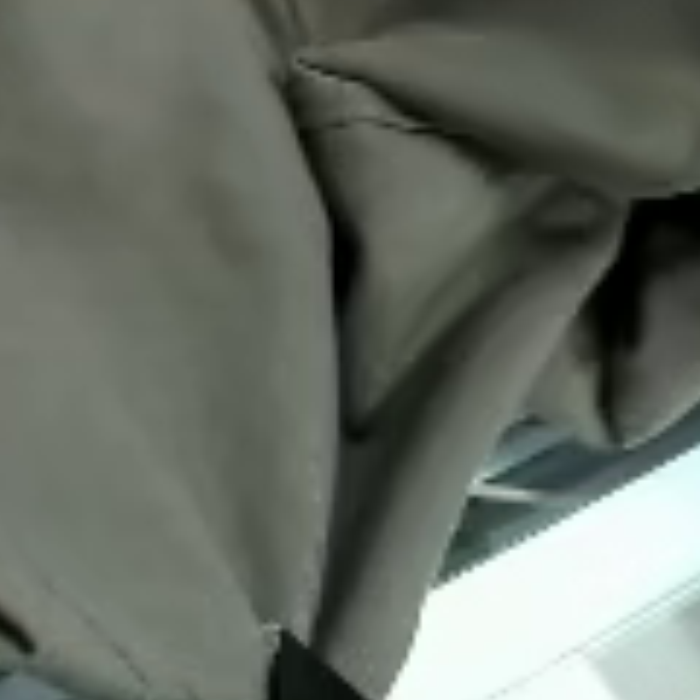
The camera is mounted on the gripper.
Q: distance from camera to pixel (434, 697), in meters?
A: 0.349
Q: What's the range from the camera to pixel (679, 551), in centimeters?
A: 38.2
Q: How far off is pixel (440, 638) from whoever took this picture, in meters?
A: 0.349
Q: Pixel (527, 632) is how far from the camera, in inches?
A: 14.2
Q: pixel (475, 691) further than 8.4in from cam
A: yes
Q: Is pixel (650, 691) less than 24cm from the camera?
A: no
